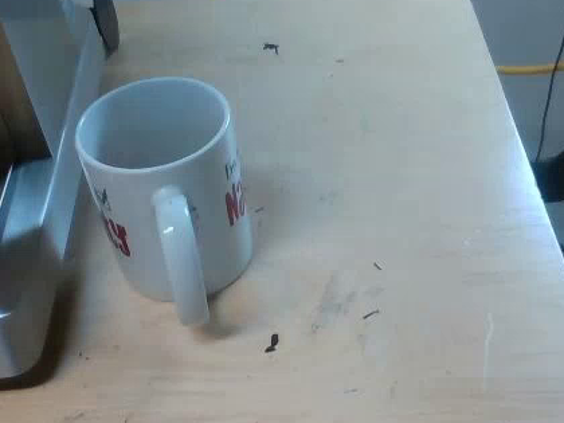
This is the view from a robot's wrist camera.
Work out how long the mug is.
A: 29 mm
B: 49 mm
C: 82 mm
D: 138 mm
D

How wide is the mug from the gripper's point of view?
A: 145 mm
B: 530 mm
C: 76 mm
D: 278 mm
C

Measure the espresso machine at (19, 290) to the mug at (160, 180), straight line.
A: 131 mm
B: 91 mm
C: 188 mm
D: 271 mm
B

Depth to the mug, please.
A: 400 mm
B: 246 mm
A

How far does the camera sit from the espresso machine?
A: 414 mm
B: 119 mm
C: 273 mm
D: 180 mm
A

